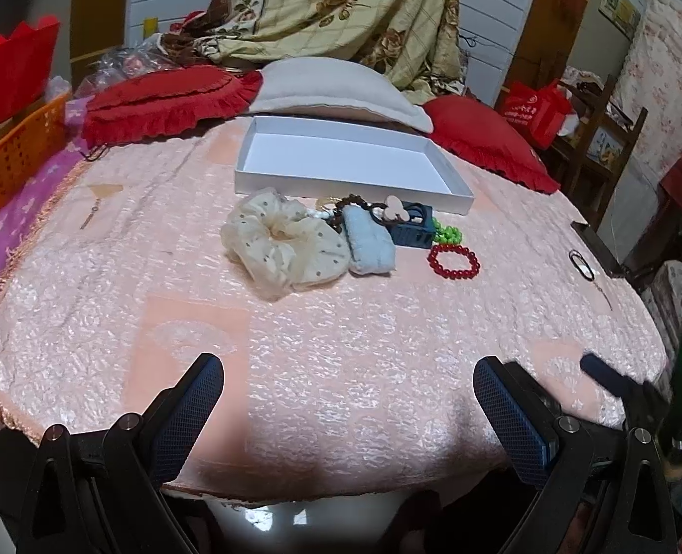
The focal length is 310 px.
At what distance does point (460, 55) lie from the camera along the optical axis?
37.96 inches

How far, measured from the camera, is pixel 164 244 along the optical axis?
0.284 meters

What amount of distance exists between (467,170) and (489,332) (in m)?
0.371

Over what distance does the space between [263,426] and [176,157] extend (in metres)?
0.411

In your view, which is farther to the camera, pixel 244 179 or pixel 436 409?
pixel 244 179

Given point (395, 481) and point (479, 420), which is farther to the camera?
point (479, 420)

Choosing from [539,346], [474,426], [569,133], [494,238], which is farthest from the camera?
[569,133]

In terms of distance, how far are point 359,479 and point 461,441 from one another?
88 mm

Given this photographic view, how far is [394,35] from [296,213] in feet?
3.300

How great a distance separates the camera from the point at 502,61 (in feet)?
3.451

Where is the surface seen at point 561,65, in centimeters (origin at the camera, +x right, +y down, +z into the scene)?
(105.6, -102.9, 92.2)

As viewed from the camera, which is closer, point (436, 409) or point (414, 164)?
point (436, 409)

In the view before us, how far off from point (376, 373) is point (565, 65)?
1667mm

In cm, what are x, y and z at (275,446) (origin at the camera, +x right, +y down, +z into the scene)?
(-4.5, 11.5, 18.4)

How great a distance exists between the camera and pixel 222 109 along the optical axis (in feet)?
1.507

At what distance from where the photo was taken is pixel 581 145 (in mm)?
922

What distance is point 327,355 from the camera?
0.240 m

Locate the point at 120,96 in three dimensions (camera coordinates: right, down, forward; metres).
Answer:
(-0.416, -0.337, 0.388)

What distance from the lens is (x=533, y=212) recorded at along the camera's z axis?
0.510m

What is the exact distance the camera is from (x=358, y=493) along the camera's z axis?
17.2 cm

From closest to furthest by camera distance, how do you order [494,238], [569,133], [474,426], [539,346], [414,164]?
[474,426] → [539,346] → [494,238] → [414,164] → [569,133]

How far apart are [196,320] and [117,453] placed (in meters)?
0.197

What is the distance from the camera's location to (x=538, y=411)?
0.069m
